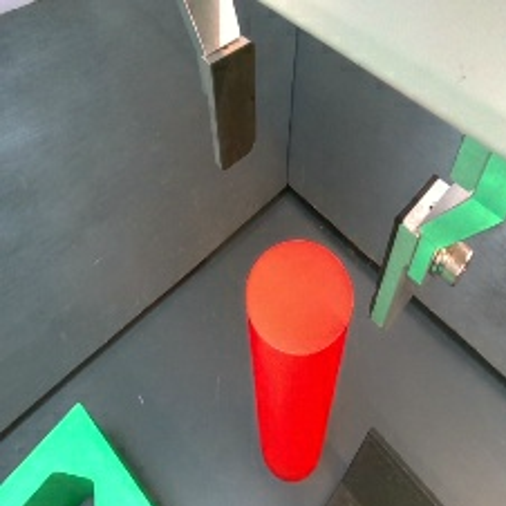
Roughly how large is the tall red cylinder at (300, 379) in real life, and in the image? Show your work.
Real size: about 14.4 cm
Opposite edges: (300, 240), (300, 478)
Size in pixels = 478 - 240 = 238 px
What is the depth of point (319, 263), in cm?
17.1
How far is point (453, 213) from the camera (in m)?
0.10
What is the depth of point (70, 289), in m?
0.30
